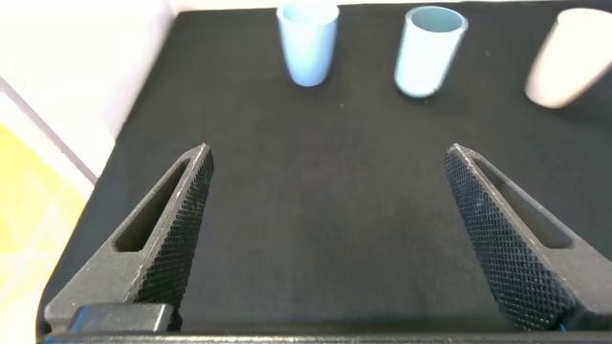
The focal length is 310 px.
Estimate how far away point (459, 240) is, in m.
0.30
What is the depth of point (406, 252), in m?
0.30
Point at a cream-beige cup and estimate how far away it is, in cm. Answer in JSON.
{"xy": [568, 57], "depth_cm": 36.3}
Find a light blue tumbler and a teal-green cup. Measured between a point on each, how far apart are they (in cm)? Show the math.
Light blue tumbler: at (307, 43), depth ≈ 39.8 cm
Teal-green cup: at (430, 51), depth ≈ 37.6 cm
Difference in the image plane ≈ 15.2 cm
Depth difference = 39.8 − 37.6 = 2.2 cm
Total distance = √(difference in the image plane² + depth difference²) = √(15.2² + 2.2²) = 15.4 cm
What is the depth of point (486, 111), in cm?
42.2
